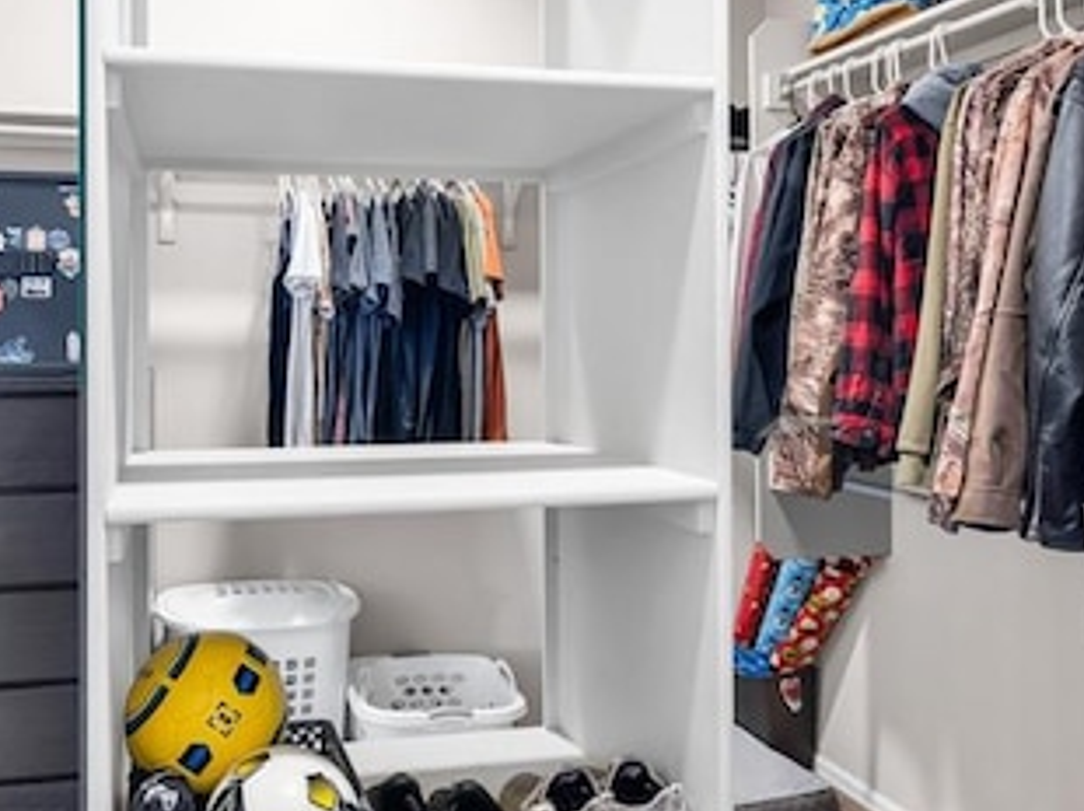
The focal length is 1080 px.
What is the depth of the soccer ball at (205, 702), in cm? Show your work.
Edges: (124, 712), (287, 712)
Real size ≈ 18.0 cm
Size in the image = 287 - 124 = 163 px
Distance = focal length × real size / size in the image = 1080 × 18.0 / 163 = 119.3 cm
